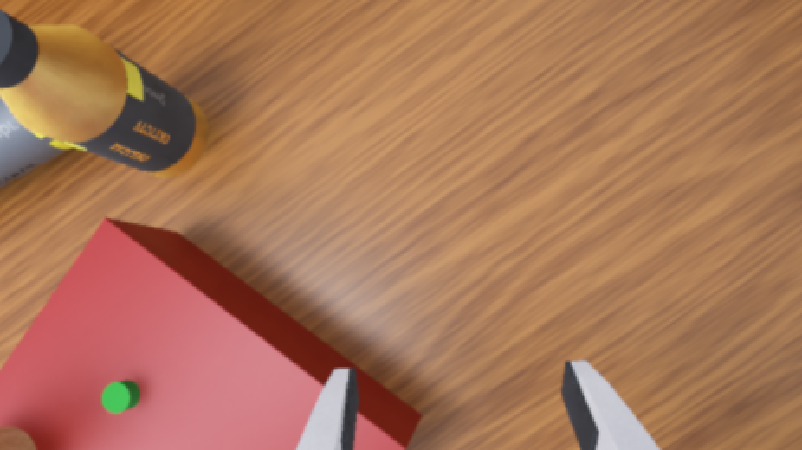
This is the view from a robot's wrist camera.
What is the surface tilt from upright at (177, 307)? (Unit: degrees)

90 deg.

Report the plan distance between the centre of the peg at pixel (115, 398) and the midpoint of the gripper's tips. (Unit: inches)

6.6 inches.

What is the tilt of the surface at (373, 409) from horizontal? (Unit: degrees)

90 deg.

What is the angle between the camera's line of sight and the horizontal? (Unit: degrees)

79 deg.

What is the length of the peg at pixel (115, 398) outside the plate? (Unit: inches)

0.3 inches.

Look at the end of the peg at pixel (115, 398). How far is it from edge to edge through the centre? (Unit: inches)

0.6 inches.

